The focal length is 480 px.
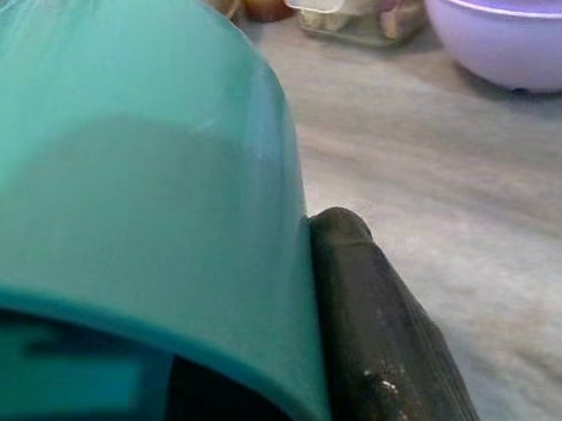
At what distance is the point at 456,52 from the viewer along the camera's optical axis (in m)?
0.269

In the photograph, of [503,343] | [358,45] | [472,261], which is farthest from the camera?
[358,45]

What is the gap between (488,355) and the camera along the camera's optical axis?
17.4 cm

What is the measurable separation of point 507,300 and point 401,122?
129mm

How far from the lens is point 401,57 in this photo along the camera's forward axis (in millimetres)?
330

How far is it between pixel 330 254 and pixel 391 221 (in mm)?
161

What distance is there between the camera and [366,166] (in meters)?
0.260

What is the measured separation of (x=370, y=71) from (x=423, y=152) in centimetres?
9.3

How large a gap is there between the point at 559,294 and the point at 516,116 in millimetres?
118

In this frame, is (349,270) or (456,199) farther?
(456,199)

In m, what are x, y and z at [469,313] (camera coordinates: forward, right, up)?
(0.187, 0.074, -0.041)

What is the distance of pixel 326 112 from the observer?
30.3 cm

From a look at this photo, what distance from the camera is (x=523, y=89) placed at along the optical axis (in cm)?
27.8

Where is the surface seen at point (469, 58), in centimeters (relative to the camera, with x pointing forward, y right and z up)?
(26.2, 10.4, 8.4)

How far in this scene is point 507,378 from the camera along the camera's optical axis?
0.167m

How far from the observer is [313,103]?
1.025ft

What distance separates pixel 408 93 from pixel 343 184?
0.089 m

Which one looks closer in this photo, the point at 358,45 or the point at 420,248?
the point at 420,248

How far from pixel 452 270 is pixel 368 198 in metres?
0.058

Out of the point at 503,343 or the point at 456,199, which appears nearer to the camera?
the point at 503,343

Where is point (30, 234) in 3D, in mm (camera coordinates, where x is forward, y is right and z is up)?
(53, -28, -3)

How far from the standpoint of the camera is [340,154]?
0.889ft

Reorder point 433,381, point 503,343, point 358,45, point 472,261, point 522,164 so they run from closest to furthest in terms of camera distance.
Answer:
point 433,381 < point 503,343 < point 472,261 < point 522,164 < point 358,45
